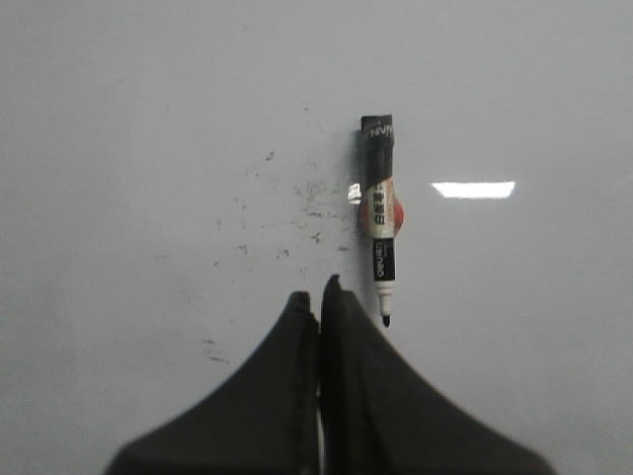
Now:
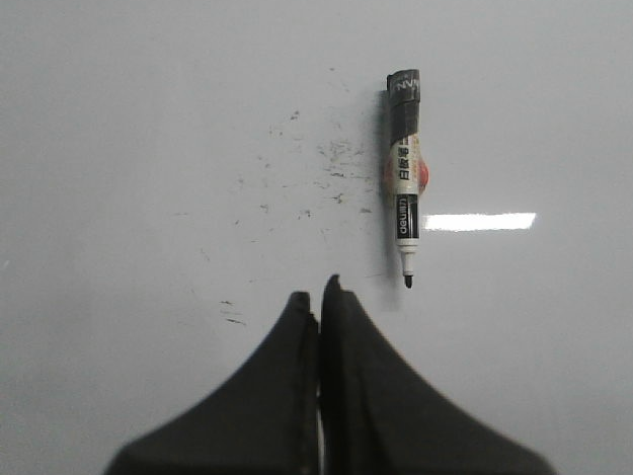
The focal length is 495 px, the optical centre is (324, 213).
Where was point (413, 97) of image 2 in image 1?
[387, 143]
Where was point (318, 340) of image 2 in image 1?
on the gripper
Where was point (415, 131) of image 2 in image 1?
[390, 175]
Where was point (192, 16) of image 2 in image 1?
[164, 56]
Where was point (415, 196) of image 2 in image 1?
[391, 240]
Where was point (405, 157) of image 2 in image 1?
[380, 202]
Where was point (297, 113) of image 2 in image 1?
[272, 154]
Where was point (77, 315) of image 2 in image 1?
[61, 359]
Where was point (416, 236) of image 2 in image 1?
[393, 278]
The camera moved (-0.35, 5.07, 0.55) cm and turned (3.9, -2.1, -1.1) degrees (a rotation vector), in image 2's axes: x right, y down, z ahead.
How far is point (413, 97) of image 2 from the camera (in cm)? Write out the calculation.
In image 1: (387, 143)
Lens distortion: small
Corrected for the turn = (387, 143) rotated by (-3.9, 2.1, 1.1) degrees = (406, 178)
Parallax in y = 178 - 97 = 81 px
Pixels from centre = 178 - 213 = -35 px
Depth = (focal length × move down - pixels from centre × move ahead) / parallax = (495 × 5.07 - (-35) × 0.55) / 81 = (2509.65 - (-19.25)) / 81 = 2528.9 / 81 = 31.2 cm
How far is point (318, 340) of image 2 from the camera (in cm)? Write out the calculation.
In image 1: it moves with the camera, so can't triangulate
Depth by eye ≈ 11.9 cm
